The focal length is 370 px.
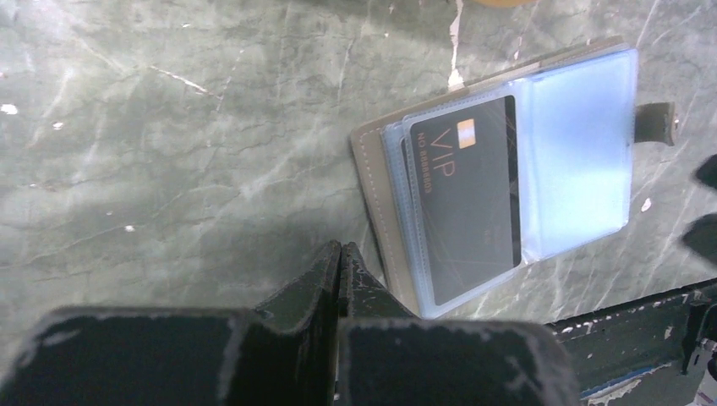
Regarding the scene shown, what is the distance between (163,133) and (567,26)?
18.8 cm

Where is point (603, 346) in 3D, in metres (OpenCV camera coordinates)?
(0.177, 0.102, 0.260)

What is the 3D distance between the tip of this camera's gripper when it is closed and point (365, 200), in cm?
2.2

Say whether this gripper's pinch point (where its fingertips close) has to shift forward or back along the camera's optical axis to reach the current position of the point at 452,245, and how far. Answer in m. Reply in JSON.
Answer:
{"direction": "forward", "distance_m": 0.020}

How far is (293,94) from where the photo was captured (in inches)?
5.16

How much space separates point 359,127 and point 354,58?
0.084 ft

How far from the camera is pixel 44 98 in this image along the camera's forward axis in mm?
103

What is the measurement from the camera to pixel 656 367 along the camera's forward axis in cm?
29.8

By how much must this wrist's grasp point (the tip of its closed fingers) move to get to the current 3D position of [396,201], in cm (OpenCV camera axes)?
(2.3, -1.9, 0.4)

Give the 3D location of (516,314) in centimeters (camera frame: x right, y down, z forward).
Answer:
(9.3, 6.4, 21.3)

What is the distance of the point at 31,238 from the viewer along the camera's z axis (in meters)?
0.109

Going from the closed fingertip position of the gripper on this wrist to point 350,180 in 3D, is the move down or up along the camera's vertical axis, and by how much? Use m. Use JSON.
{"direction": "up", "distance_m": 0.027}

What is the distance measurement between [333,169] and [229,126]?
0.042 metres

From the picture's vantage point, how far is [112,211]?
116mm

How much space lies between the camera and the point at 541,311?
22.2cm

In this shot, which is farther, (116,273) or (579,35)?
(579,35)

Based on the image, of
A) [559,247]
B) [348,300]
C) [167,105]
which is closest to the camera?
[348,300]

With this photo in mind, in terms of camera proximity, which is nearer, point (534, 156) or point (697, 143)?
point (534, 156)

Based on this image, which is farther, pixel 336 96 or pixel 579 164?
pixel 579 164

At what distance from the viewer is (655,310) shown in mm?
280

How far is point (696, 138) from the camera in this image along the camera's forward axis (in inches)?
9.78

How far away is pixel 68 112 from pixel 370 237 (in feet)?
0.369

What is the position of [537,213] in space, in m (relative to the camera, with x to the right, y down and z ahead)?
(0.095, 0.004, 0.192)

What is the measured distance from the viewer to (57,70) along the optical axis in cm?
10.3

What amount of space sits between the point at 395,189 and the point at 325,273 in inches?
2.33

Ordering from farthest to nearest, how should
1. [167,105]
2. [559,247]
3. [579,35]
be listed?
[559,247], [579,35], [167,105]

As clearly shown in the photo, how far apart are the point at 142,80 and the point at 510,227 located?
16.8 centimetres
